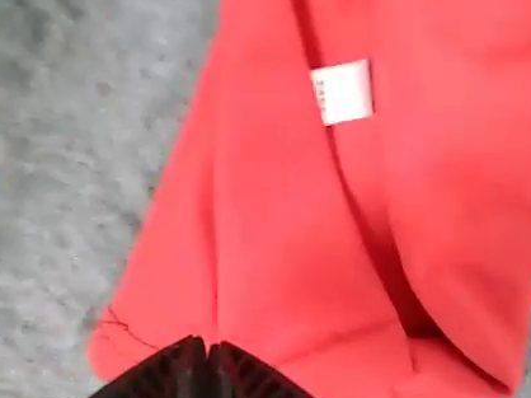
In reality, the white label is 1.6 centimetres wide.
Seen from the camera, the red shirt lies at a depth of 18.3 centimetres.
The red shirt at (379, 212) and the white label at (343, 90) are 4.0 centimetres apart.
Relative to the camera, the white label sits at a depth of 17.0 centimetres.
